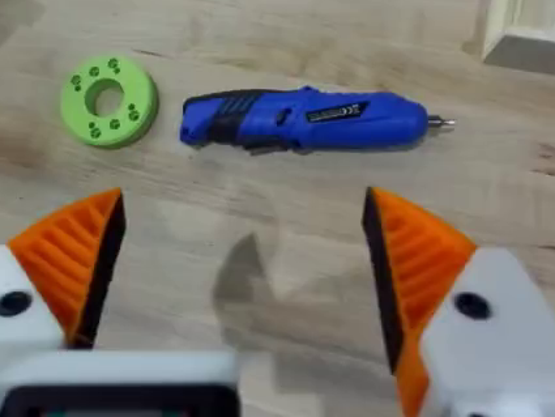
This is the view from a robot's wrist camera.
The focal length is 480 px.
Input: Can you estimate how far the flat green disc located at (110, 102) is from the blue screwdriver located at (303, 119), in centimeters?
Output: 18.9
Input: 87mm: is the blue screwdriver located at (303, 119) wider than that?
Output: no
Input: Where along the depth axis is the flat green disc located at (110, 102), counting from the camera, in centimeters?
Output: 45.7
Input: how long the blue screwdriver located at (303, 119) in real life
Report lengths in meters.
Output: 0.203
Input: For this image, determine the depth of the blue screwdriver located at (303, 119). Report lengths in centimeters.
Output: 38.7
